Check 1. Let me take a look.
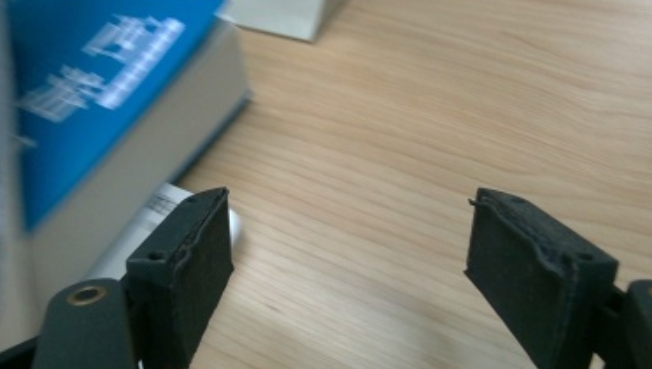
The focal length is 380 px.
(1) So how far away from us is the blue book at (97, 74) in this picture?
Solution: 0.141 m
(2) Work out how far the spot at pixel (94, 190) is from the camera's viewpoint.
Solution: 0.123 m
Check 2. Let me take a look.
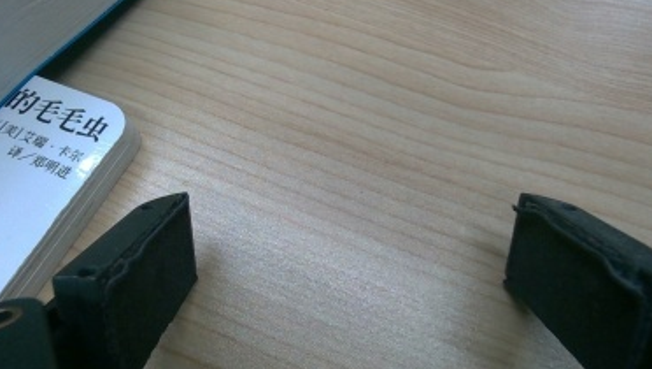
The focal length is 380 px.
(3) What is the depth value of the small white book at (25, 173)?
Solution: 0.099 m
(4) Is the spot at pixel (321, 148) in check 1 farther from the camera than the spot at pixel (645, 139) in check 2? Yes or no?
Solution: yes
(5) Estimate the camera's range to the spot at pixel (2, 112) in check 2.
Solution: 0.108 m
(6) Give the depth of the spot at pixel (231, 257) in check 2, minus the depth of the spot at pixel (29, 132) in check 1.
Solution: -0.028 m
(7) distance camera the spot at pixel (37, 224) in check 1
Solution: 0.109 m
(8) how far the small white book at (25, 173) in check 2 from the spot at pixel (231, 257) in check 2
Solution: 0.059 m
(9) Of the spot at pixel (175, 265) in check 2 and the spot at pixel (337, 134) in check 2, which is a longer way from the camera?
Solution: the spot at pixel (337, 134) in check 2
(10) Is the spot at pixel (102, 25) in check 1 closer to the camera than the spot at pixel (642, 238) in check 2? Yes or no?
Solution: no
